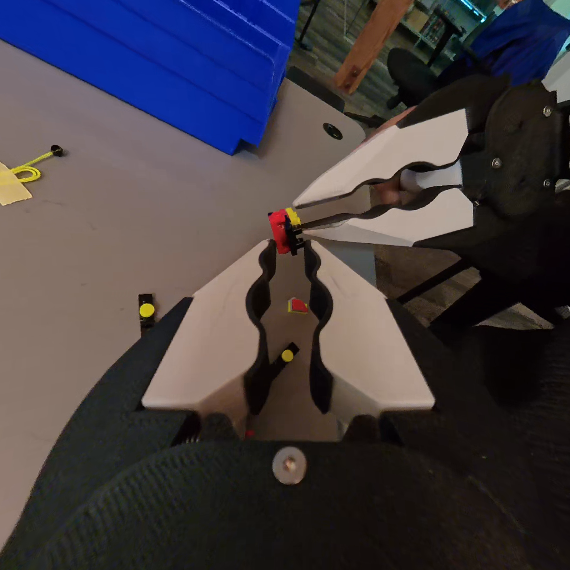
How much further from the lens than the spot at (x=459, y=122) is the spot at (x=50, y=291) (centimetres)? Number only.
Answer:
2.3
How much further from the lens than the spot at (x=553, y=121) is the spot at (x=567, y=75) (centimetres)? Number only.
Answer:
175.8
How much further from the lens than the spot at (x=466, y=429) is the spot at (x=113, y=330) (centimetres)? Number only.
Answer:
11.2
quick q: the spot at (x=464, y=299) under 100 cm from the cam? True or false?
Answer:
true
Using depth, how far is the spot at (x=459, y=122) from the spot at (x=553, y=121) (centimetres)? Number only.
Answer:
6.1
